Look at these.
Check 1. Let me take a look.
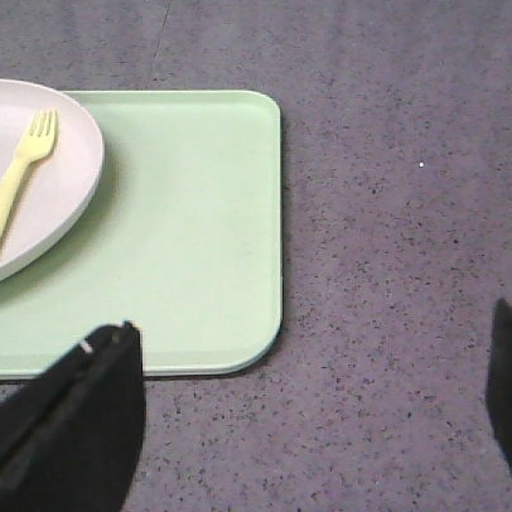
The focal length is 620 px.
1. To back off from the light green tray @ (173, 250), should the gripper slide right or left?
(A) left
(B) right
(B)
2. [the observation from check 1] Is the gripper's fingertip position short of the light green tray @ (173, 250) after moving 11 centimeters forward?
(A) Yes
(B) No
(A)
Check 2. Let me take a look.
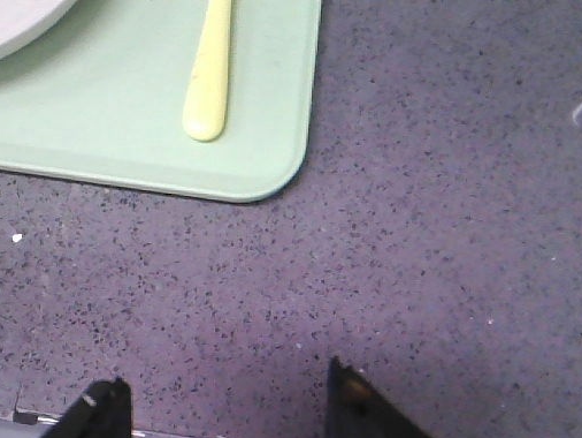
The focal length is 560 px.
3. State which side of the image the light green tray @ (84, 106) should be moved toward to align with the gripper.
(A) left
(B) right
(B)
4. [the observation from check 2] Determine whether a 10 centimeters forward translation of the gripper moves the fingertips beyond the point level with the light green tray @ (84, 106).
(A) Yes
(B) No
(B)
